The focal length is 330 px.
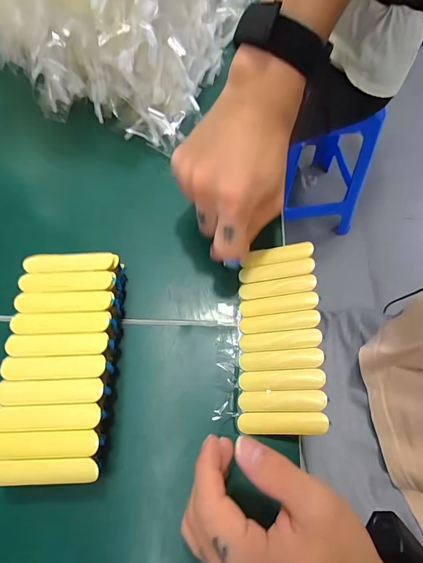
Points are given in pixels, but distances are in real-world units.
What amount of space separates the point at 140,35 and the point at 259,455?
31.8cm

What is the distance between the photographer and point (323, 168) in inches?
56.03

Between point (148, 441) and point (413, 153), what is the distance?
87.83 inches

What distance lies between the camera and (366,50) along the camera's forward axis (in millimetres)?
736

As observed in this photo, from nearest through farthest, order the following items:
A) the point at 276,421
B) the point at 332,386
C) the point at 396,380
the point at 276,421, the point at 396,380, the point at 332,386

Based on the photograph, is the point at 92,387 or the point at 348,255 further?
the point at 348,255

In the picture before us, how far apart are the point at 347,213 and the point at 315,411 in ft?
3.46

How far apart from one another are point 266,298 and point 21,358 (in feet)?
0.58

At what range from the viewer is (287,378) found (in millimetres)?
229

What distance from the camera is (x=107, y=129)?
365mm

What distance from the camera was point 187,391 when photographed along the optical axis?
0.779 ft

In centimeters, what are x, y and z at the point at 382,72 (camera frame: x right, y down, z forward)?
(36.9, -43.5, 77.1)

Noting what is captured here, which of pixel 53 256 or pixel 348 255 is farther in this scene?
pixel 348 255

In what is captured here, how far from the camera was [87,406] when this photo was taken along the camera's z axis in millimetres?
198

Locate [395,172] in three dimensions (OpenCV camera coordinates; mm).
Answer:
(1043, -593, 1935)

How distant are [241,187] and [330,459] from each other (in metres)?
0.36

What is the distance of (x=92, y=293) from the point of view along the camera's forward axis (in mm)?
236

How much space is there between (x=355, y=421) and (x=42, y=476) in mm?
380

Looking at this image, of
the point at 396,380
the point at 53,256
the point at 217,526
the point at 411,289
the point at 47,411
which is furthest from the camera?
the point at 411,289

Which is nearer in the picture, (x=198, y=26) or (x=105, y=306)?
(x=105, y=306)

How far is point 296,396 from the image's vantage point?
0.22 m

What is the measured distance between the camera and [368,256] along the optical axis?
128.3cm

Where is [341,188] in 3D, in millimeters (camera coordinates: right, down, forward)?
(499, -341, 1308)
